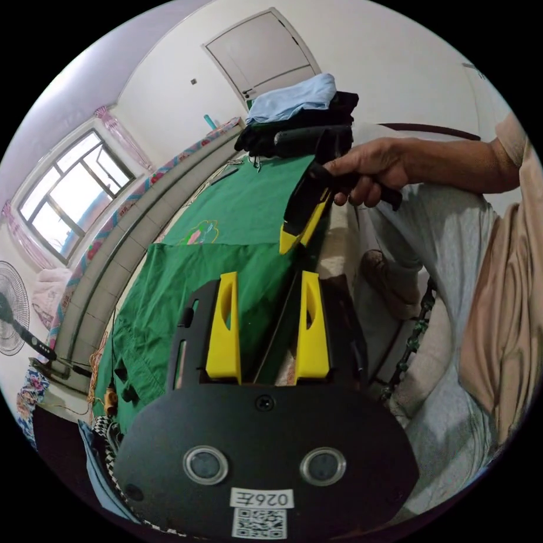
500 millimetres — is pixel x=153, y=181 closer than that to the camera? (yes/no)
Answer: No.
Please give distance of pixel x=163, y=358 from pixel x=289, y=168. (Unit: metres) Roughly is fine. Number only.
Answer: 0.68
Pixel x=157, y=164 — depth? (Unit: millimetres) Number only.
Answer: 2512
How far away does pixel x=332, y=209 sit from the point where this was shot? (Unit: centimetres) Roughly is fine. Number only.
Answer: 33
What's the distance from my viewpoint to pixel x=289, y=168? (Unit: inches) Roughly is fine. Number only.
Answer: 21
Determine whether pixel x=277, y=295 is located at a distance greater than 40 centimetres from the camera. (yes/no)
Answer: No.
